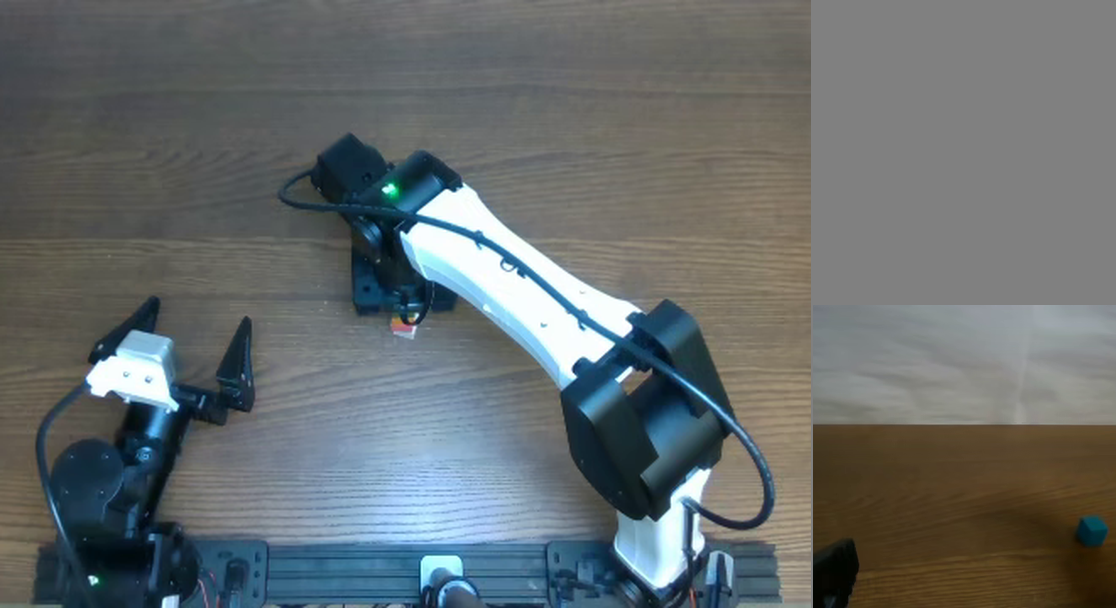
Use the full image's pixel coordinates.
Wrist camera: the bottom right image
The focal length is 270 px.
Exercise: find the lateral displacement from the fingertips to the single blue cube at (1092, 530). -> For the single blue cube at (1092, 530): 12.1 cm right.
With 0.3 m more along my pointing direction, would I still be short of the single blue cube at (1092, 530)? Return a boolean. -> False
